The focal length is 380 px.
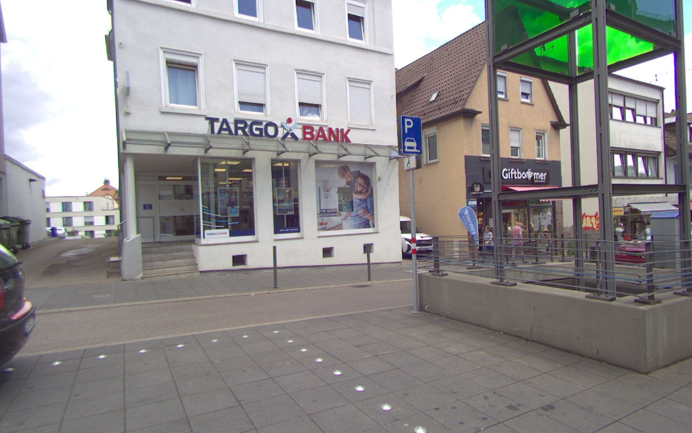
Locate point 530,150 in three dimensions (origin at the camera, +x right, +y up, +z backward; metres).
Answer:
(9.33, 3.22, -19.34)

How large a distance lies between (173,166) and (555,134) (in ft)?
75.8

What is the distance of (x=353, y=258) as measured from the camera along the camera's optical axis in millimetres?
13847

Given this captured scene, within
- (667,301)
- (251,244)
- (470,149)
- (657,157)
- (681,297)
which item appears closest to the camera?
(667,301)

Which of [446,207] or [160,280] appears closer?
[160,280]

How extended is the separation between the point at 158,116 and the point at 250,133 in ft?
8.30

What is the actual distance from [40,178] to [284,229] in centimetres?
2356

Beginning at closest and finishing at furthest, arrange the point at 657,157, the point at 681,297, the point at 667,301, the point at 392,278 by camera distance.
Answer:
1. the point at 667,301
2. the point at 681,297
3. the point at 392,278
4. the point at 657,157

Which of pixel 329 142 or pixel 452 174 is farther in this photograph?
pixel 452 174

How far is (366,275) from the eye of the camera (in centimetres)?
1087

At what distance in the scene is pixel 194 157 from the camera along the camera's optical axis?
11453 millimetres

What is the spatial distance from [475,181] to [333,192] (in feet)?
22.0

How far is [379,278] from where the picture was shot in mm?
10706

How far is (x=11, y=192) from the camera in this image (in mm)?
19377

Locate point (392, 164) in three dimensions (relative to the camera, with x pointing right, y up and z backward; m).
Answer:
(1.79, 1.94, -14.73)

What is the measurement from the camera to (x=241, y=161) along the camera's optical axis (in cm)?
1341

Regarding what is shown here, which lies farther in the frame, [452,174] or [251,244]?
[452,174]

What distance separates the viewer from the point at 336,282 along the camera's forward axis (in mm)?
9965

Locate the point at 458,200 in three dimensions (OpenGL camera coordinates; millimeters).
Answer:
(5057, 700, -17059)

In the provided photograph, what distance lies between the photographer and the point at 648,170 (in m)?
27.0

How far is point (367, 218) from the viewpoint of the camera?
1437cm

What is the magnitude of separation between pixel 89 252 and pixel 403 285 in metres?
12.4

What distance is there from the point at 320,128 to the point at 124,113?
560 cm
